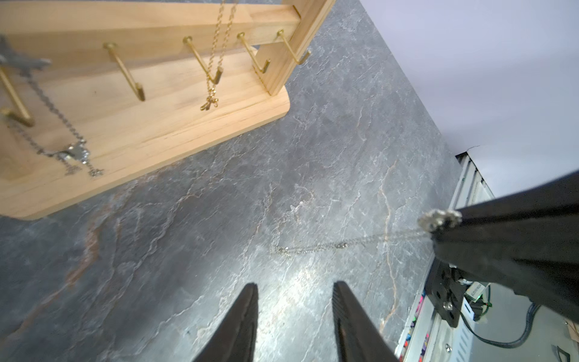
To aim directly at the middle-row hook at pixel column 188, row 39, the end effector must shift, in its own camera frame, up.
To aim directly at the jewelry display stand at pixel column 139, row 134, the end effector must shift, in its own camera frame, up.
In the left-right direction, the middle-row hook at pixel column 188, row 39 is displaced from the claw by 0.064 m to the left.
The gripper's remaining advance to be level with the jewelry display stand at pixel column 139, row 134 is 0.098 m.
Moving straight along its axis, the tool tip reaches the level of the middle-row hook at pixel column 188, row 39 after 0.086 m.
